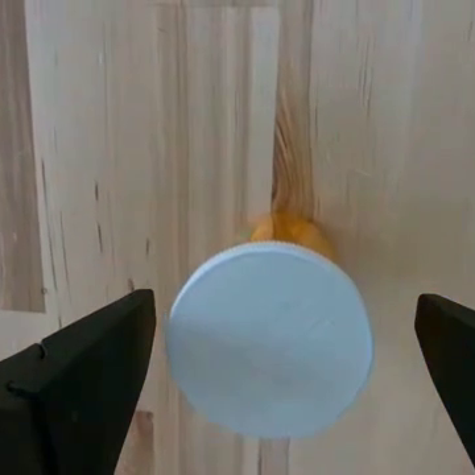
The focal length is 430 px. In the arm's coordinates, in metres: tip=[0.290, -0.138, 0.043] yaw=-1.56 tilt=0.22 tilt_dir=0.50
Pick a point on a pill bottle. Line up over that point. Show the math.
Pill bottle: at (271, 339)
Going straight down, the gripper lands at: (293, 315)
Error right in the picture ≈ -0.004 m
Error up in the picture ≈ 0.000 m
Picture right, in the arm's axes = (cos(yaw), sin(yaw)) = (cos(-1.56), sin(-1.56)) = (0.011, -1.000)
Picture up, in the arm's axes = (-sin(yaw), cos(yaw)) = (1.000, 0.011)
Move = error right × picture right + error up × picture up = -0.004 × (0.011, -1.000) + 0.000 × (1.000, 0.011) = (0.000, 0.004) m
New position = tip + move = (0.290, -0.138) + (0.000, 0.004) = (0.290, -0.134) m
Length of the move = √(0.000² + 0.004²) = 0.004 m
Lined up already (within 0.02 m)? 0.004 < 0.02, so yes
